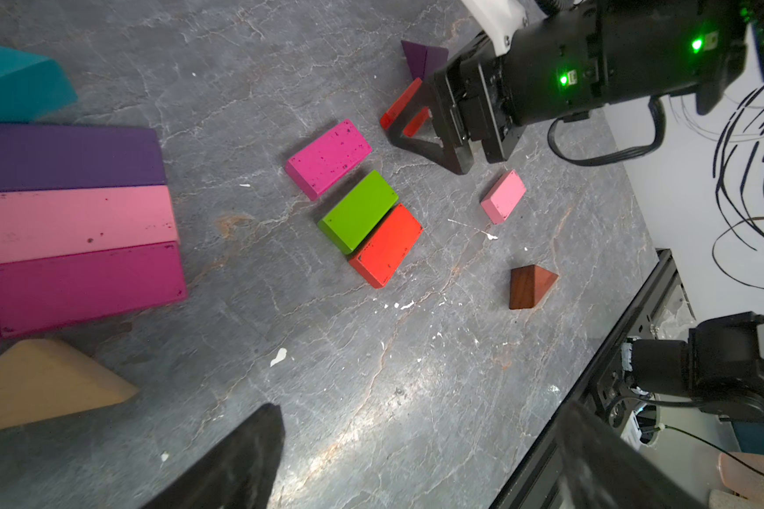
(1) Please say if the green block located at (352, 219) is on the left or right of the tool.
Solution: left
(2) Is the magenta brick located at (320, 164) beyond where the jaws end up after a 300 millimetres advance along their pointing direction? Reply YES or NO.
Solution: NO
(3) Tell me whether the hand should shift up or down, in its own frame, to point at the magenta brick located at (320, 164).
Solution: up
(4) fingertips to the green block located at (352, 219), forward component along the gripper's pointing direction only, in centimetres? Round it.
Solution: 14
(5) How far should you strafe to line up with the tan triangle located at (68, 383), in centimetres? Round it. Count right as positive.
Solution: -14
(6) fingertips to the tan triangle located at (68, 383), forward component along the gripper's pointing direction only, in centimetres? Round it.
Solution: 2
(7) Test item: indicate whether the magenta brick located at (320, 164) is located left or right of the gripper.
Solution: left
